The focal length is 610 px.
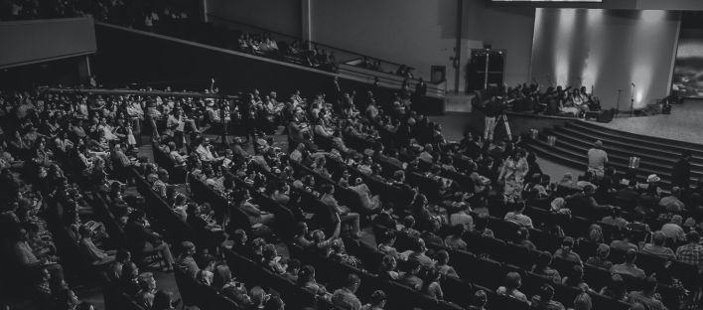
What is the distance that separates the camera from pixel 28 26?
1578 centimetres

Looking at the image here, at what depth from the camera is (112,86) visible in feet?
71.4

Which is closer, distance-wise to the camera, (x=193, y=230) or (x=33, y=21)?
(x=193, y=230)

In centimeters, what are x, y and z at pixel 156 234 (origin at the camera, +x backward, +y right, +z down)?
(-819, -261, 107)

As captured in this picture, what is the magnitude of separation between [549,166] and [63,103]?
517 inches

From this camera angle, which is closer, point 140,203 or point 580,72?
point 140,203

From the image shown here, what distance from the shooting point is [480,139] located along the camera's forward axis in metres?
16.9

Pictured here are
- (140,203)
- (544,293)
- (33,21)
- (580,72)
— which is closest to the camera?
(544,293)

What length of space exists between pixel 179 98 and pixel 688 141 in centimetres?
1347

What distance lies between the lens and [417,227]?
9359 mm

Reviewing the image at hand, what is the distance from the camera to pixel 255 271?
7.01 m

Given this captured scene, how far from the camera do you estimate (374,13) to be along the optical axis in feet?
76.6

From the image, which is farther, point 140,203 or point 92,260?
point 140,203

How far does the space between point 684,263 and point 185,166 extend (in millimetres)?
8520

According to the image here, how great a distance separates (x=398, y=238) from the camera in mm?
8305

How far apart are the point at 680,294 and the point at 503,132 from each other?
1053cm

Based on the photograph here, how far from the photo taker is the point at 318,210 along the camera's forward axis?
9.41 meters

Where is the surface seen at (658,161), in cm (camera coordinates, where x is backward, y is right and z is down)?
(-1438, 723, 15)

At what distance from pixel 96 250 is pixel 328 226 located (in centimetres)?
327

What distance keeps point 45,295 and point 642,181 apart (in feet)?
39.7

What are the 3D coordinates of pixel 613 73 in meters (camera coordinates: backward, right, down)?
(-19.36, 8.28, -2.59)

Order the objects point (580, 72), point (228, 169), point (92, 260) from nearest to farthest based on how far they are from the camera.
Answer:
point (92, 260), point (228, 169), point (580, 72)

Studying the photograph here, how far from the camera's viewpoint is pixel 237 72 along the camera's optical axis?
70.9ft
